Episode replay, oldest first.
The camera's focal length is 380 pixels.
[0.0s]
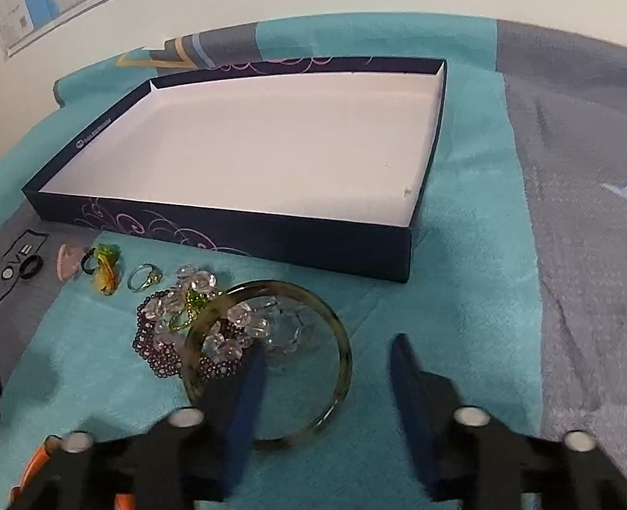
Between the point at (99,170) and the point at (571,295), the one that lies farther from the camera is the point at (99,170).
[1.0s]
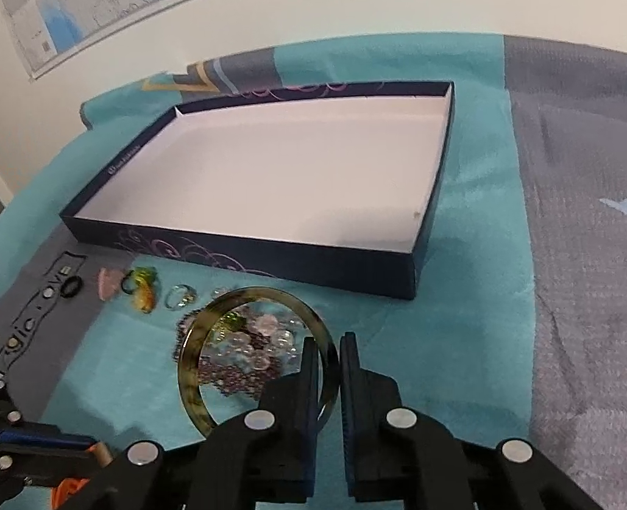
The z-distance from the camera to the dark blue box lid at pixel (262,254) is 18.8 cm.
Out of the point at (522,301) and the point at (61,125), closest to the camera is the point at (522,301).
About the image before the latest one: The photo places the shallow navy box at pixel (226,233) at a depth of 17.2 cm.
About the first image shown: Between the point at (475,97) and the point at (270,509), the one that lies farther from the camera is the point at (475,97).
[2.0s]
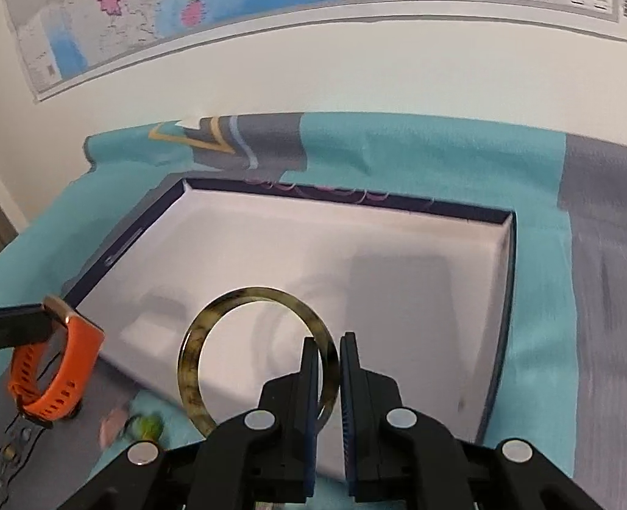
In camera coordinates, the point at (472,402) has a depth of 17.0 cm.
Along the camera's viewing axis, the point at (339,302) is 23.7 cm out.
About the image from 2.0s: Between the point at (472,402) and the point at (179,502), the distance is 15.5 cm.
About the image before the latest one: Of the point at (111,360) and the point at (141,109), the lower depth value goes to the point at (111,360).
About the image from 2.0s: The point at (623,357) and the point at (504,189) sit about 18.7 cm from each other.
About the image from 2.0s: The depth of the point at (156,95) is 44.4 cm.
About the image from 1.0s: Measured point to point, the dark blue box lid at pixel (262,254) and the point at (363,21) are 30.6 cm apart.
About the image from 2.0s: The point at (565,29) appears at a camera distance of 20.6 cm.
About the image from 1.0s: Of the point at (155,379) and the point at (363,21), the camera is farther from the point at (363,21).
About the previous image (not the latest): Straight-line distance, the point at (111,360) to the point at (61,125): 76.1 cm.
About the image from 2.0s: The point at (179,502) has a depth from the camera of 6.5 cm.
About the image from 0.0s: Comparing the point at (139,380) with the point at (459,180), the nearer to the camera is the point at (139,380).
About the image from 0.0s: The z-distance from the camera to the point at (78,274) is 20.1 cm.
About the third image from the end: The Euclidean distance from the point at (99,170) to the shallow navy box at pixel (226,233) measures 19.5 cm.
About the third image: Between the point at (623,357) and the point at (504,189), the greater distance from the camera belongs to the point at (504,189).
